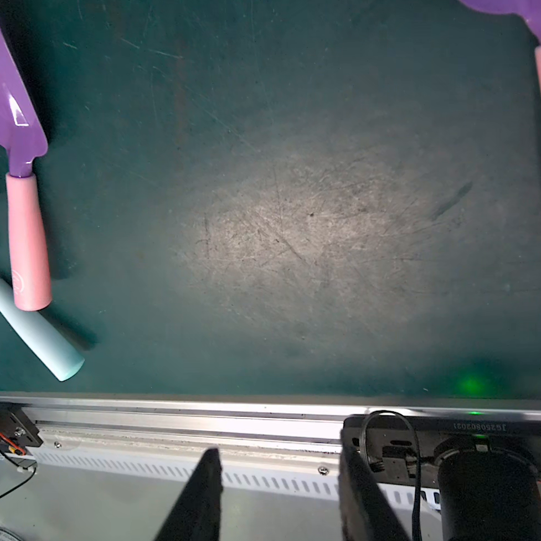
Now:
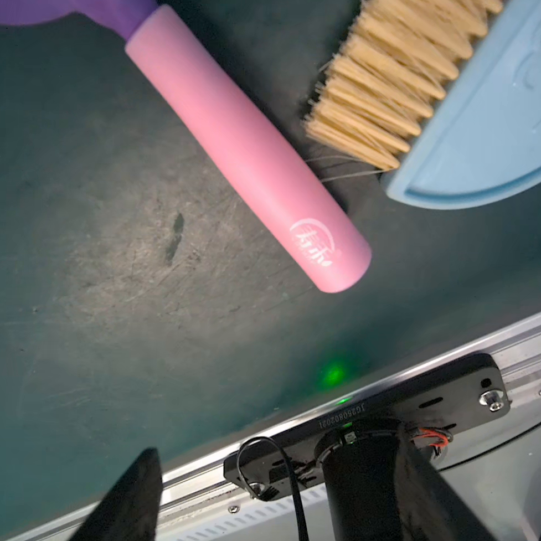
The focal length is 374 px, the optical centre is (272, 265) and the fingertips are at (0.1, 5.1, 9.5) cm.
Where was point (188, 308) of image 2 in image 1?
[421, 262]
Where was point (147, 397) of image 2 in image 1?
[333, 325]
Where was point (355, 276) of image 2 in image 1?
out of view
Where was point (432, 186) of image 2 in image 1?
out of view
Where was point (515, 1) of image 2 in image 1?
out of view
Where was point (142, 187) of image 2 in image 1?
[459, 151]
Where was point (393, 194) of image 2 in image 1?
out of view
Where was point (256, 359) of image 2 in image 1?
[443, 333]
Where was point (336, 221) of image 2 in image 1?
out of view
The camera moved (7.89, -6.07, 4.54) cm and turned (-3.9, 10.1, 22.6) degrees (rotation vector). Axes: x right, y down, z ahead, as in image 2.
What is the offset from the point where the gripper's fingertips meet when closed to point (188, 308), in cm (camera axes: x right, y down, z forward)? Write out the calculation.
Same point in image 1: (421, 262)
Lens distortion: small
Corrected for the turn = (421, 262) rotated by (3.9, -10.1, -22.6) degrees = (335, 196)
Shift in x = 335 - 188 = 147 px
Pixels from centre = 335 - 272 = 63 px
Depth = (focal length * move right - pixels from centre * move ahead) / shift = (374 * 7.89 - 63 * 4.54) / 147 = (2950.86 - 286.02) / 147 = 2664.84 / 147 = 18.1 cm
Right of the camera ~ -4.0 cm
Down from the camera ~ 1.9 cm
From the fingertips = (right, down, depth) - fingertips = (-4.0, 1.9, 18.1) - (0.1, 5.1, 9.5) = (-4.1, -3.2, 8.6) cm
Between the fingers? no
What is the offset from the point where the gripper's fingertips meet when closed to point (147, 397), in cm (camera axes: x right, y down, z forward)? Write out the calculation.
Same point in image 1: (333, 325)
Lens distortion: small
Corrected for the turn = (333, 325) rotated by (3.9, -10.1, -22.6) degrees = (281, 284)
Shift in x = 281 - 147 = 134 px
Pixels from centre = 281 - 272 = 9 px
Depth = (focal length * move right - pixels from centre * move ahead) / shift = (374 * 7.89 - 9 * 4.54) / 134 = (2950.86 - 40.86) / 134 = 2910 / 134 = 21.7 cm
Right of the camera ~ -7.3 cm
Down from the camera ~ 7.2 cm
From the fingertips = (right, down, depth) - fingertips = (-7.3, 7.2, 21.7) - (0.1, 5.1, 9.5) = (-7.4, 2.1, 12.2) cm
Between the fingers? no
